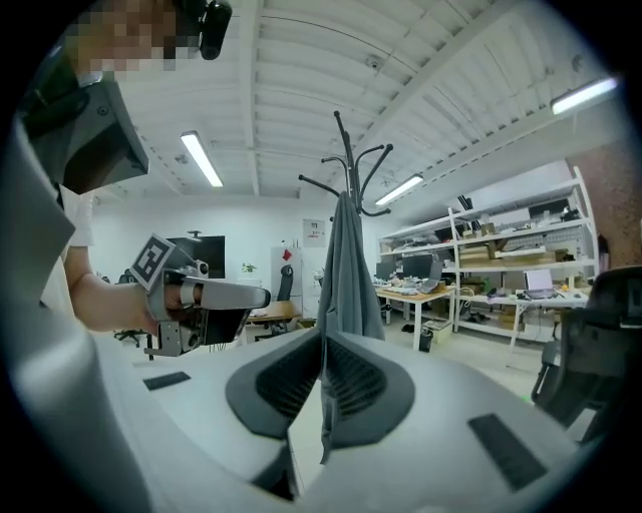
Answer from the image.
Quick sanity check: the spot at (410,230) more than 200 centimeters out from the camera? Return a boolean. true
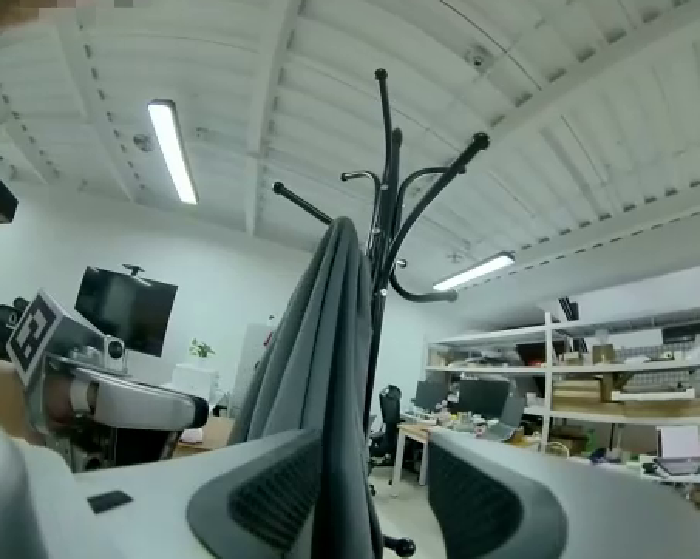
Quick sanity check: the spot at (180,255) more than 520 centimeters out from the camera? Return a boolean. false
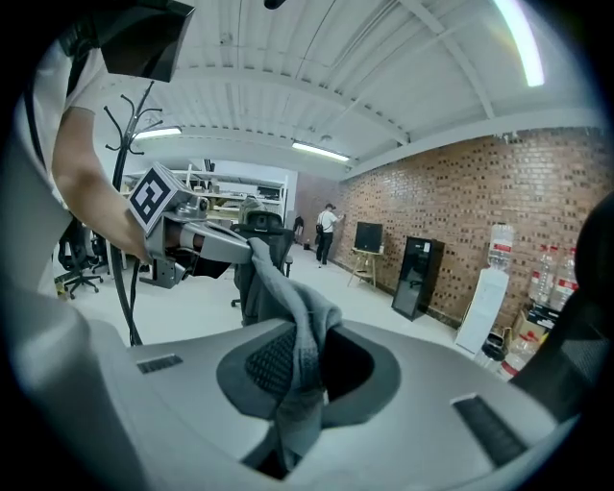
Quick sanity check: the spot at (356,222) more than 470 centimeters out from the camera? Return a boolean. false
